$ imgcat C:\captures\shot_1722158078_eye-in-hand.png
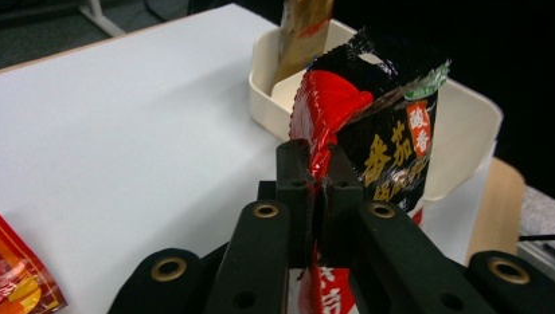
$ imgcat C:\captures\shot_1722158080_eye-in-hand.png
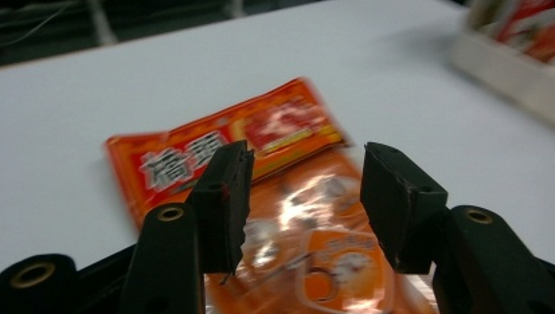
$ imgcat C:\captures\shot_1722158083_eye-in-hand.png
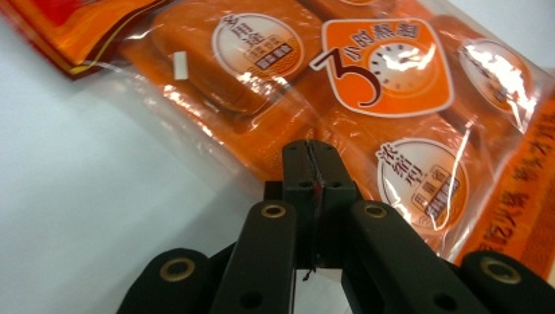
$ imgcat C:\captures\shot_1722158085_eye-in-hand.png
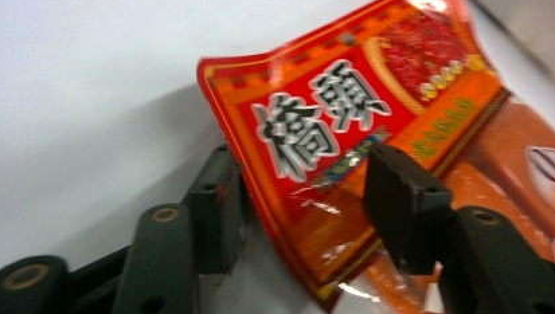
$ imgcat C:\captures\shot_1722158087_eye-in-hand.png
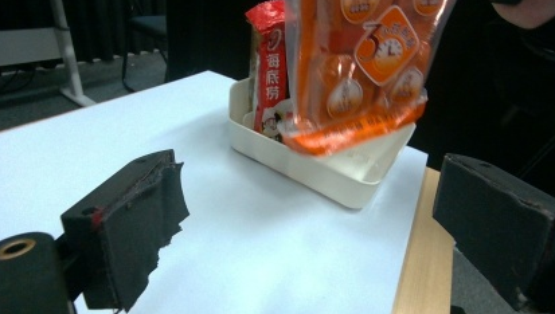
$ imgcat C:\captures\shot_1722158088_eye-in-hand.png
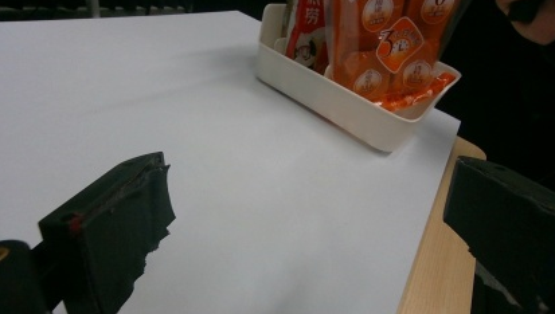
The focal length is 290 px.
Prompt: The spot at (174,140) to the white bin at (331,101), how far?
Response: 180 millimetres.

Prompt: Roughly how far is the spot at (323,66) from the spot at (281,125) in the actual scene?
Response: 106 millimetres.

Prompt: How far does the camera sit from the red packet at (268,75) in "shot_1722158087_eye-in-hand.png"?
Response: 360 millimetres.

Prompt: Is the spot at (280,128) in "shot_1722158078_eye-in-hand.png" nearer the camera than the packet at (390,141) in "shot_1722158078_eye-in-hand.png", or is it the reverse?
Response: The packet at (390,141) in "shot_1722158078_eye-in-hand.png".

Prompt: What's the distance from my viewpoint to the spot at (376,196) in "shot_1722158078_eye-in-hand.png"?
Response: 151 millimetres.

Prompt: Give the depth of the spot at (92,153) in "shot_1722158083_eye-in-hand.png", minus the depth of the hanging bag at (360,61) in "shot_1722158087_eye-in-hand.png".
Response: -128 millimetres.

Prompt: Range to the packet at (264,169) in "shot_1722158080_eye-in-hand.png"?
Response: 226 millimetres.

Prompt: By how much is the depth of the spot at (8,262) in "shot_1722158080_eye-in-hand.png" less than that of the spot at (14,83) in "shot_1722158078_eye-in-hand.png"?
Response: 140 millimetres.

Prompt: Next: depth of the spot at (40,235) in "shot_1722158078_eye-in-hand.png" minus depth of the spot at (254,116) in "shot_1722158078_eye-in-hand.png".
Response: -112 millimetres.

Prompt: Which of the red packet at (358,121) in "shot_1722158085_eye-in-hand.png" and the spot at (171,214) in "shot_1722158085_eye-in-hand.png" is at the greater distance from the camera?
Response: The red packet at (358,121) in "shot_1722158085_eye-in-hand.png".

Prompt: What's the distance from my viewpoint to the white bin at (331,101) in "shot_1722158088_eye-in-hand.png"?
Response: 338 millimetres.

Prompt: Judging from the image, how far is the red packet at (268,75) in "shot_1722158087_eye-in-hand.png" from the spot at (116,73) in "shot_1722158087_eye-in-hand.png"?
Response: 2112 millimetres.

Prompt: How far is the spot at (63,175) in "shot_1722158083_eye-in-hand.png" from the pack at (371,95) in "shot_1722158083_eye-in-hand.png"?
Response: 114 millimetres.

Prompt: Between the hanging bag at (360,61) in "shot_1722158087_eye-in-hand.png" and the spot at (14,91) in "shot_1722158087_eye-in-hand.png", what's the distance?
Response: 2120 millimetres.

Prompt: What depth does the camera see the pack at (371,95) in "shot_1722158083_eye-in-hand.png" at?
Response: 104 millimetres.

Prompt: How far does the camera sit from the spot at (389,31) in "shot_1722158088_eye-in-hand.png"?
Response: 301 millimetres.

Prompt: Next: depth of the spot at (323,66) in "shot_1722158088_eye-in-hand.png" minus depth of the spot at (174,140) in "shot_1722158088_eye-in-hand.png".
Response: 110 millimetres.

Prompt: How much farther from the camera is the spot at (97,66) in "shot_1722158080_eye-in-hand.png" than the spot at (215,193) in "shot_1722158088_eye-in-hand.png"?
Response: 86 millimetres.

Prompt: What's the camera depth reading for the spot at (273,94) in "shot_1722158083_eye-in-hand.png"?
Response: 100 millimetres.

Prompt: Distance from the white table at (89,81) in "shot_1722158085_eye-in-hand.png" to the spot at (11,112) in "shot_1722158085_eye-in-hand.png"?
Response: 25 millimetres.

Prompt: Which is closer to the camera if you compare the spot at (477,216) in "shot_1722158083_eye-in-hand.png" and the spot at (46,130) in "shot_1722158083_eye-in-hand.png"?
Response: The spot at (46,130) in "shot_1722158083_eye-in-hand.png".

